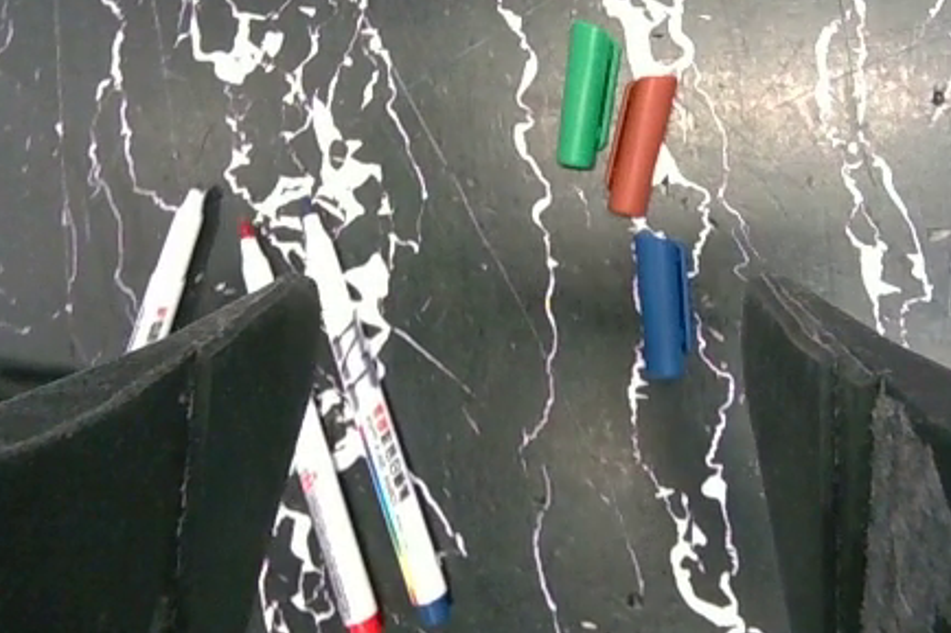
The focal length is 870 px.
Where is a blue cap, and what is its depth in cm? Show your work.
Position in the image: (665, 285)
Opposite edges: (658, 235), (672, 379)
Apparent span = sqrt((672 - 658)^2 + (379 - 235)^2) = 145 px
Real span ≈ 4.1 cm
Distance = focal length * real span / apparent span = 870 * 4.1 / 145 = 24.6 cm
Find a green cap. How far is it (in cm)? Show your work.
Position in the image: (590, 75)
Opposite edges: (582, 166), (597, 27)
Apparent span = sqrt((597 - 582)^2 + (166 - 27)^2) = 140 px
Real span ≈ 4.0 cm
Distance = focal length * real span / apparent span = 870 * 4.0 / 140 = 24.9 cm
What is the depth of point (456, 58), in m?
0.264
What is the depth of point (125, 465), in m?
0.081
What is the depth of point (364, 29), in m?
0.268
